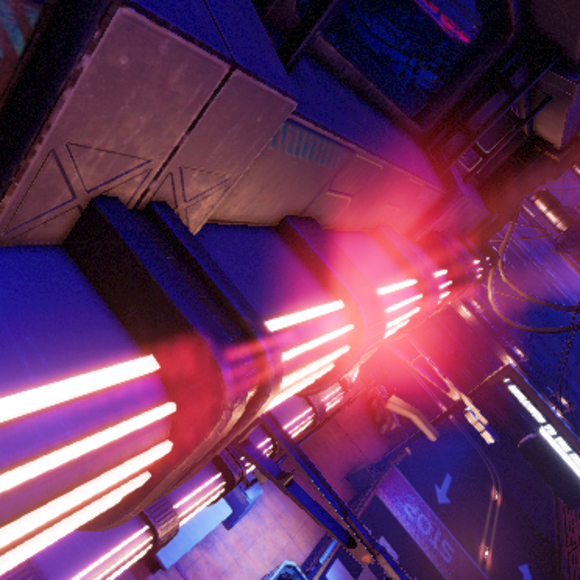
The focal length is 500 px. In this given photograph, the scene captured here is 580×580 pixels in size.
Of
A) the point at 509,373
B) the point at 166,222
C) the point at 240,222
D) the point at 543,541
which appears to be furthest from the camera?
the point at 543,541

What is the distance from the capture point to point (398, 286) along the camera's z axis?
395 centimetres

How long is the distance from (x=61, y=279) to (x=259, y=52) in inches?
38.8

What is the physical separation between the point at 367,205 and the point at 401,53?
120 centimetres

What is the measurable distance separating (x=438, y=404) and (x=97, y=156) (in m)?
30.5

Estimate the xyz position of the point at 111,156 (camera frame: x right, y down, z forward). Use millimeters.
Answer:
(-495, -369, 1496)

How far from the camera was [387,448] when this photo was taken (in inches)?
840

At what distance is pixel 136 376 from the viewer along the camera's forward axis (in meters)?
1.45

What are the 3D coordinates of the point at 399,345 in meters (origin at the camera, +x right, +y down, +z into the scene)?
(7.33, 3.72, 32.09)

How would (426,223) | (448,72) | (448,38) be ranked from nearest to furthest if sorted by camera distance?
1. (448,38)
2. (448,72)
3. (426,223)

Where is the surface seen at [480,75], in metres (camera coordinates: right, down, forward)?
(1.91, -2.11, 4.97)

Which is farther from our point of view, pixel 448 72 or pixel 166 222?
pixel 448 72

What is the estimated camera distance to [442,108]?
504 centimetres

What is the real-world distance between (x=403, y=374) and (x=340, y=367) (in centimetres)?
2719

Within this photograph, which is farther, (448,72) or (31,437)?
(448,72)

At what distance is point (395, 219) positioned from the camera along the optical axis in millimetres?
4918

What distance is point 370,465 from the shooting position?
1786 centimetres

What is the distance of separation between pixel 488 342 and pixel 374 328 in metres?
37.9

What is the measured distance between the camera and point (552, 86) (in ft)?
18.0

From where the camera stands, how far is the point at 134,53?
1276mm

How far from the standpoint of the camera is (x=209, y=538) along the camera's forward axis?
40.8 feet

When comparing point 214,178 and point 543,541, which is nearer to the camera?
point 214,178

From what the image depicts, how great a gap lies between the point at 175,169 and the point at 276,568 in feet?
42.8
